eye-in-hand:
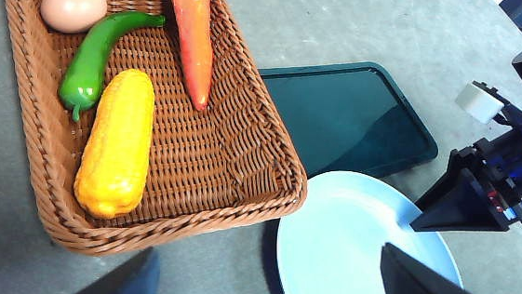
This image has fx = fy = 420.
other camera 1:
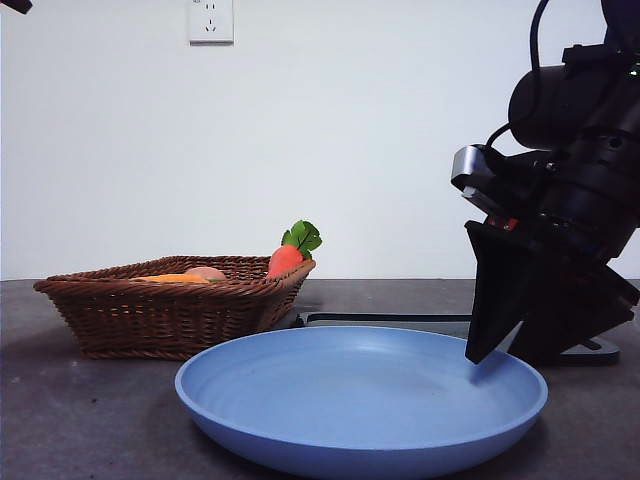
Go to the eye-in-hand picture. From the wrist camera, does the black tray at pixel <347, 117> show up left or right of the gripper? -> Right
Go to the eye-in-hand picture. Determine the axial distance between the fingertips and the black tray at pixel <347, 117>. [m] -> Approximately 0.400 m
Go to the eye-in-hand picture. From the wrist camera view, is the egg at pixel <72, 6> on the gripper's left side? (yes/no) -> Yes
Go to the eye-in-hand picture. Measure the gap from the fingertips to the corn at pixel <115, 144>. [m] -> Approximately 0.217 m
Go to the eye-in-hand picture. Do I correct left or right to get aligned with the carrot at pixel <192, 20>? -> Left
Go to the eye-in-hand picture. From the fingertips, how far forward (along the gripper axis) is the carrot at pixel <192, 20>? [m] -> Approximately 0.325 m
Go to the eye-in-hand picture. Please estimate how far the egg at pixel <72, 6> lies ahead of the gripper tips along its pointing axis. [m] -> Approximately 0.292 m
